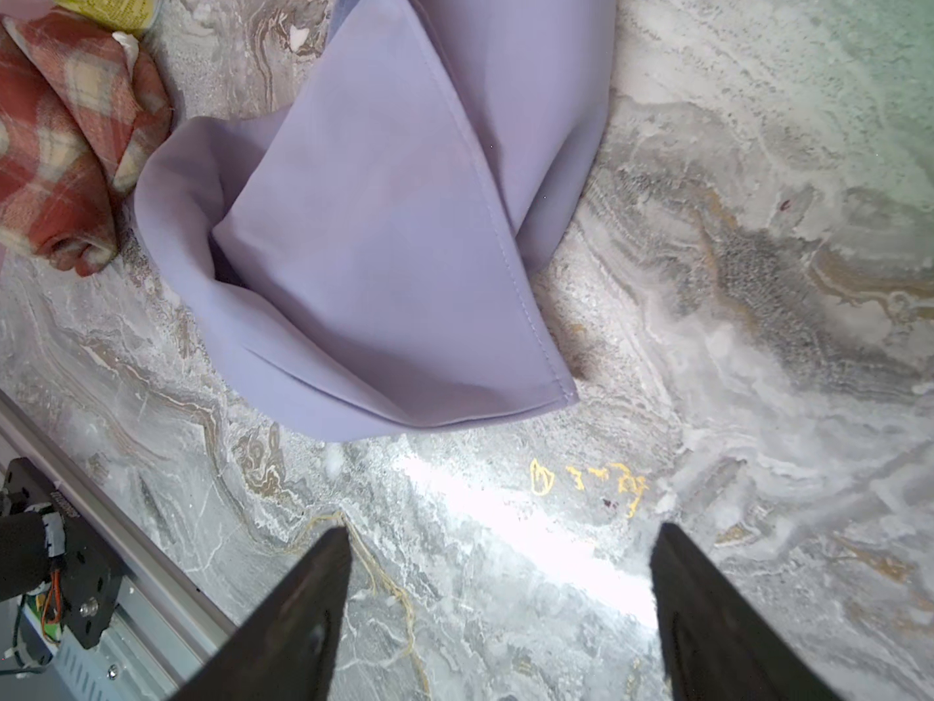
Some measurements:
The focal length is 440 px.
Right now, the lavender cloth near (347, 226) is 18.2 cm from the gripper tips.
